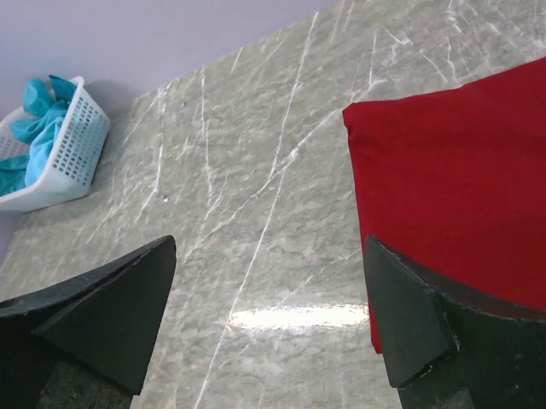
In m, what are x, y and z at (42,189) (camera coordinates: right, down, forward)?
(-0.414, -0.023, 0.578)

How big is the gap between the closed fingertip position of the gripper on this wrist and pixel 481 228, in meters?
0.174

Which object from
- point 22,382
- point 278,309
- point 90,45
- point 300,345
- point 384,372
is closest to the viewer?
point 22,382

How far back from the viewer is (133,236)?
550 mm

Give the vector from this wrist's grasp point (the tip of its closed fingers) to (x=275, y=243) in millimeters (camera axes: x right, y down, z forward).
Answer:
(1, 31, 259)

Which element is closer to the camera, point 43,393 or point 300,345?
point 43,393

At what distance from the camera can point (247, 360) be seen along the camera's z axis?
36.5cm

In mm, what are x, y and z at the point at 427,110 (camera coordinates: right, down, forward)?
(123, -77, 277)

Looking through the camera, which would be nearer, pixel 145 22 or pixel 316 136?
pixel 316 136

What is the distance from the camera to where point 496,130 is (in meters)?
0.254

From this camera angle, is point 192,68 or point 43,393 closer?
point 43,393

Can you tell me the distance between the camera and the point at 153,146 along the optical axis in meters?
0.627

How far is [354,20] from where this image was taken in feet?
1.635

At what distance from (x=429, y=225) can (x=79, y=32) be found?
26.65 inches

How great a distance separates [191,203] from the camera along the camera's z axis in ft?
1.681

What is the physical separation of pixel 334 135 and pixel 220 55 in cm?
33.9

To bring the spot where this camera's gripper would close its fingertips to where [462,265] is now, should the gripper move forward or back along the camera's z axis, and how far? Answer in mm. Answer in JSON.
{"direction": "forward", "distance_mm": 84}

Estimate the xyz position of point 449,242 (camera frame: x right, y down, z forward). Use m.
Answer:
(0.123, 0.029, 0.243)

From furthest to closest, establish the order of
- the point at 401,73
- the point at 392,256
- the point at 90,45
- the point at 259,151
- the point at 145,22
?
the point at 90,45, the point at 145,22, the point at 259,151, the point at 401,73, the point at 392,256

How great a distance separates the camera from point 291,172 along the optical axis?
17.37 inches

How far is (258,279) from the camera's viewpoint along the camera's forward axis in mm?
401

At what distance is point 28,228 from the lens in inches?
29.49

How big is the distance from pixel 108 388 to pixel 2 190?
0.898 meters

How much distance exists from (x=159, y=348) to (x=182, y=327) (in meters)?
0.045

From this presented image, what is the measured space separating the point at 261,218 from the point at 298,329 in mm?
147

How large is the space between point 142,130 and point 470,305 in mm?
700

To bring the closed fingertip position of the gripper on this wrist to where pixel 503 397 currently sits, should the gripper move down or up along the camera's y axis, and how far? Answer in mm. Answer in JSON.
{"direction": "down", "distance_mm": 16}
